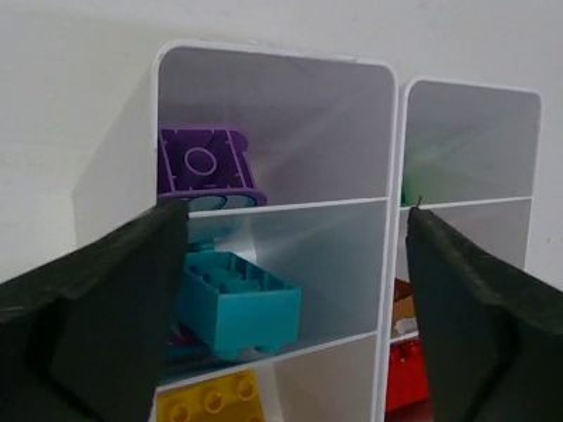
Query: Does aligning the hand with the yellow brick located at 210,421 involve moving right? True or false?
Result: false
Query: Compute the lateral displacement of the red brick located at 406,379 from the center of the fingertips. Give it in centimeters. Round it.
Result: 5 cm to the right.
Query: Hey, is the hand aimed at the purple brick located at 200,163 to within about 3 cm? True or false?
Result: false
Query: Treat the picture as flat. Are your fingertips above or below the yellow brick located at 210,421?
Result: Above.
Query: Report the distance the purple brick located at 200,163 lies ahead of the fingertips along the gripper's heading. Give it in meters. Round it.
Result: Approx. 0.06 m.
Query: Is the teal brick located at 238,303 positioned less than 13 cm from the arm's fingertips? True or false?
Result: true
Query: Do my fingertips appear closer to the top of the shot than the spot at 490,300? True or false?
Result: True.
